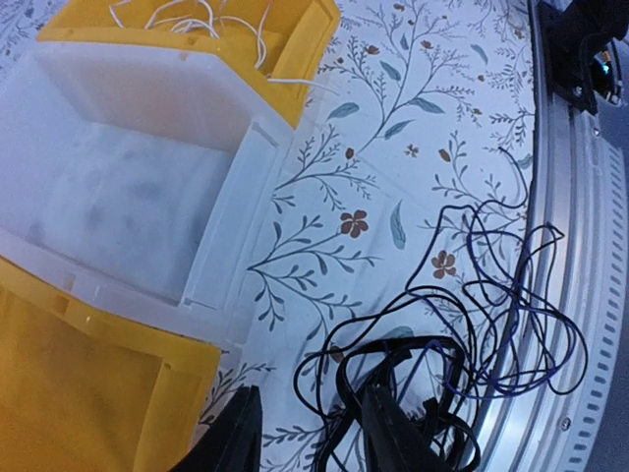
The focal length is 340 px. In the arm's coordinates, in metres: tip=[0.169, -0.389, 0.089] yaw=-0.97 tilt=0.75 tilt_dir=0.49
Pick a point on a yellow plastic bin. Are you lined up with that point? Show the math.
Yellow plastic bin: pixel (300, 27)
Spot straight below the gripper: (297, 370)
Error right in the image ≈ -0.003 m
Error up in the image ≈ 0.204 m
Image right, in the arm's axes = (cos(yaw), sin(yaw)) = (cos(-0.97), sin(-0.97)) = (0.565, -0.825)
Image up, in the arm's axes = (-sin(yaw), cos(yaw)) = (0.825, 0.565)
Move = error right × image right + error up × image up = -0.003 × (0.565, -0.825) + 0.204 × (0.825, 0.565) = (0.167, 0.118) m
Goal = tip + move = (0.169, -0.389) + (0.167, 0.118) = (0.336, -0.271) m
Distance to move = √(0.167² + 0.118²) = 0.204 m
Lined up (within 0.02 m)? 0.204 ≥ 0.02, so no
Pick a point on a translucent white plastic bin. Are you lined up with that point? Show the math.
Translucent white plastic bin: pixel (142, 154)
Spot straight below the gripper: (297, 370)
Error right in the image ≈ -0.105 m
Error up in the image ≈ 0.131 m
Image right, in the arm's axes = (cos(yaw), sin(yaw)) = (cos(-0.97), sin(-0.97)) = (0.565, -0.825)
Image up, in the arm's axes = (-sin(yaw), cos(yaw)) = (0.825, 0.565)
Move = error right × image right + error up × image up = -0.105 × (0.565, -0.825) + 0.131 × (0.825, 0.565) = (0.049, 0.161) m
Goal = tip + move = (0.169, -0.389) + (0.049, 0.161) = (0.218, -0.228) m
Distance to move = √(0.049² + 0.161²) = 0.168 m
Lined up (within 0.02 m)? 0.168 ≥ 0.02, so no
